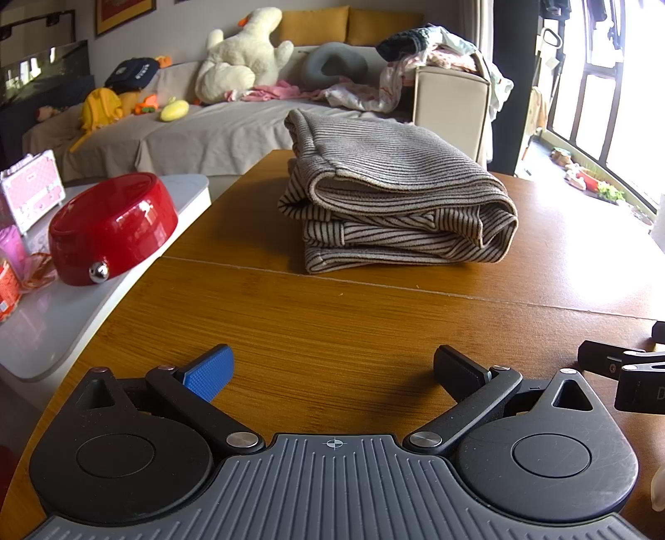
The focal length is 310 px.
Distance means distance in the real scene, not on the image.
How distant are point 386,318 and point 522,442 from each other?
0.128 m

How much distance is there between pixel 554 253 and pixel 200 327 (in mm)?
295

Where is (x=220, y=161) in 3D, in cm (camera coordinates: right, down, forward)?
(-42.9, -42.8, 107.6)

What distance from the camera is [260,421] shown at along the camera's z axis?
128mm

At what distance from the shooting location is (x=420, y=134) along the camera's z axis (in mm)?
252

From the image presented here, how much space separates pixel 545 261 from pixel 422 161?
140 mm

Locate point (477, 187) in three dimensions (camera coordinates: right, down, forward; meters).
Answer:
(0.101, -0.061, 0.194)

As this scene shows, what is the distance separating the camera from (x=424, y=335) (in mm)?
169

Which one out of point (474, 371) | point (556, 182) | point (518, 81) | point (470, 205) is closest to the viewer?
point (474, 371)

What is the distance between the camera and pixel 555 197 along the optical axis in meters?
0.335

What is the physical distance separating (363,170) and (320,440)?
0.527ft

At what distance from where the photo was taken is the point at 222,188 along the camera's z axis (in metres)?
1.146

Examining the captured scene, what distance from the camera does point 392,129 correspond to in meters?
0.256

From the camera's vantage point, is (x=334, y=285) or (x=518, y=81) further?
(x=518, y=81)

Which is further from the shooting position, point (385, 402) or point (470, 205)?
point (470, 205)

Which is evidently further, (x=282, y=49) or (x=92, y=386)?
(x=282, y=49)

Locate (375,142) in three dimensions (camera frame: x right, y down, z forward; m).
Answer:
(0.034, -0.106, 0.233)

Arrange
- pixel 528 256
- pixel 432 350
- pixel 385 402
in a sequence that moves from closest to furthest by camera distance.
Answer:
pixel 385 402
pixel 432 350
pixel 528 256

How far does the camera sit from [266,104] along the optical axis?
113.5 cm

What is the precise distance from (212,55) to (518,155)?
1.713 meters

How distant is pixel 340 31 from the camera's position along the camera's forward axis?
1.280 m

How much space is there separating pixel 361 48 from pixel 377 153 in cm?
144.2

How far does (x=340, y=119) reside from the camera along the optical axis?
0.834 ft
